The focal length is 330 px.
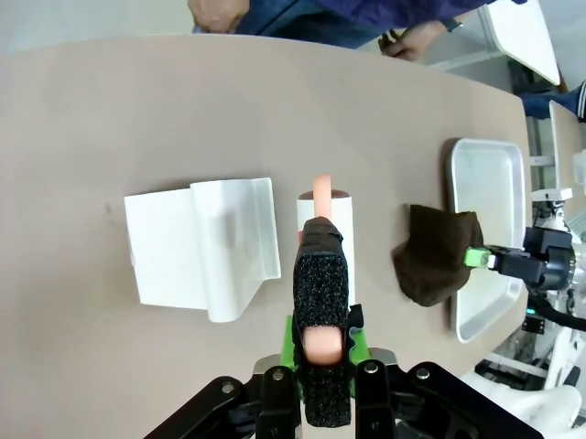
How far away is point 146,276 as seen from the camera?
249 mm

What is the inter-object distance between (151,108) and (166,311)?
17.3 centimetres

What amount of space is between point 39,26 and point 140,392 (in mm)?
1070

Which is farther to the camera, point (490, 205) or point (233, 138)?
point (490, 205)

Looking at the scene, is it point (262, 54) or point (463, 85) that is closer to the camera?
point (262, 54)

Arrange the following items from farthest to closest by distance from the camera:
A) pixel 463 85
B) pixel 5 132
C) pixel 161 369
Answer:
pixel 463 85 → pixel 161 369 → pixel 5 132

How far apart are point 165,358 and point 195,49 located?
0.913ft

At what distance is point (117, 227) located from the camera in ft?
0.804

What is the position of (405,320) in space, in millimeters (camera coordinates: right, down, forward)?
(161, 127, 418)

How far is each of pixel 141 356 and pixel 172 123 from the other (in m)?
0.206

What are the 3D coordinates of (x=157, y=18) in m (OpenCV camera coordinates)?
(-0.420, -0.677, 0.876)

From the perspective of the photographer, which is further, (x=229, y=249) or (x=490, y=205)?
(x=490, y=205)

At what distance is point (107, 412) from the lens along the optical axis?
24.8cm

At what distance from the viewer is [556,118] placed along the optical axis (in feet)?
3.893

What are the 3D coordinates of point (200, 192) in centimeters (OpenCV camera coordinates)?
(-4.9, -2.0, 18.8)

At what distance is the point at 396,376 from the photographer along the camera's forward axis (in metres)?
0.096

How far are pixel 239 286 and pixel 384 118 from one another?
268 mm

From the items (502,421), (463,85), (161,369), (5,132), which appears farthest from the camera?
(463,85)

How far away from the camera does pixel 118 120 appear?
23.6 centimetres

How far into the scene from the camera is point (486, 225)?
1.659 ft

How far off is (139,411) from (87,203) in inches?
7.84

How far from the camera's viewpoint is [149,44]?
0.237 metres

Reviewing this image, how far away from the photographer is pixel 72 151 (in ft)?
0.724
